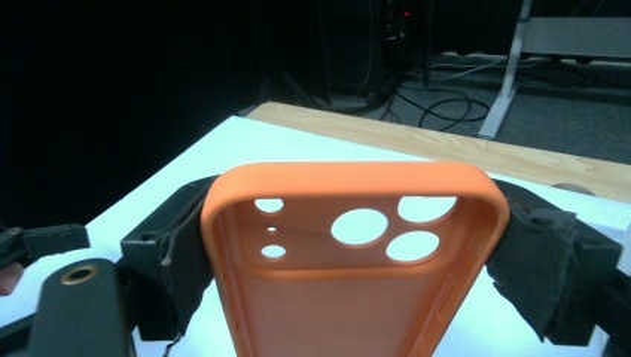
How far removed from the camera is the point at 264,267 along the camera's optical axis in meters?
0.093

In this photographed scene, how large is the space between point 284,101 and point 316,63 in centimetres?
24.9

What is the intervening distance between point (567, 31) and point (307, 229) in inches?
67.61

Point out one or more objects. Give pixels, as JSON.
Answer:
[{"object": "case", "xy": [348, 244]}]

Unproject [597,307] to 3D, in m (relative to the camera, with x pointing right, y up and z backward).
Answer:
(0.056, -0.026, -0.064)

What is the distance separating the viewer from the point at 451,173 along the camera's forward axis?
7.4 centimetres

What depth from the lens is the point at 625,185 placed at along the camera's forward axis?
0.379 m

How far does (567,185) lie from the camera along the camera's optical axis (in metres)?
0.392

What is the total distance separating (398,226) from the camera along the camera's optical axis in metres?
0.086

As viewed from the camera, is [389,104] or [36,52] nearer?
[36,52]

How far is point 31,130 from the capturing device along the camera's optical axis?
2.462 feet

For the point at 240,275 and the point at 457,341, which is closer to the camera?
the point at 240,275

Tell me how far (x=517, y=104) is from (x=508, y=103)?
6.8cm

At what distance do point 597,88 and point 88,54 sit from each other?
2086 millimetres

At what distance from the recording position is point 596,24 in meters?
1.249

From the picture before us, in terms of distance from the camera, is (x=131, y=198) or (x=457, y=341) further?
(x=131, y=198)

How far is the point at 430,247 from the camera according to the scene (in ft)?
1.112

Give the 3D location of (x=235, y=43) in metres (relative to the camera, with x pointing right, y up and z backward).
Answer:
(-0.347, 0.588, -1.417)
